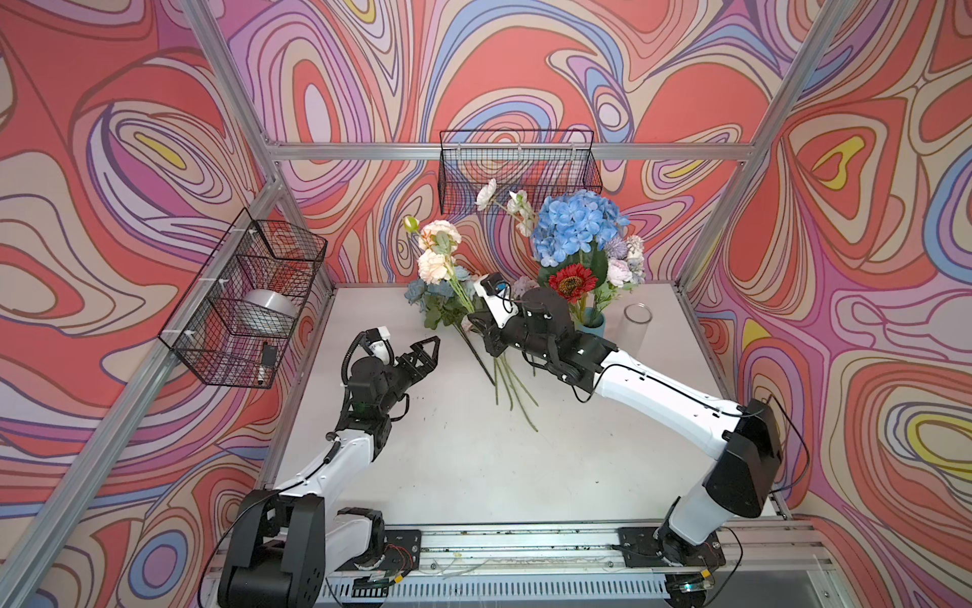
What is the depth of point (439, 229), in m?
0.671
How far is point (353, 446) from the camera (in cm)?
57.9
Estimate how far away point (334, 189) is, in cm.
101.5
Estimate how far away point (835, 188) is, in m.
0.729
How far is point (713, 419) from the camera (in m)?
0.459
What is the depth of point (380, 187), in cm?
102.1
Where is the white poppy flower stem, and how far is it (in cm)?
(517, 206), 80.7 cm
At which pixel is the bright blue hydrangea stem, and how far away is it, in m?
(571, 221), 0.673 m
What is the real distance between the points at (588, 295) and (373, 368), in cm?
48.2
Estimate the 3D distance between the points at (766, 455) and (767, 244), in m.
0.644
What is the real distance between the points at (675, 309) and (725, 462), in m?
0.854
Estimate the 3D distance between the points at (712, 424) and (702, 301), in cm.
87.4
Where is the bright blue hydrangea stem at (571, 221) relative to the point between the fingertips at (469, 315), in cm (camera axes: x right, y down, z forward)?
18.9, -16.9, -7.0
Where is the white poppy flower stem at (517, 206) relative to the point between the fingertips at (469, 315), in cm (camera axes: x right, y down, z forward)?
10.0, -23.8, 6.4
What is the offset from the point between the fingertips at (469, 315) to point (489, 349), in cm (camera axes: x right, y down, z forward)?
4.0, 6.4, -6.8
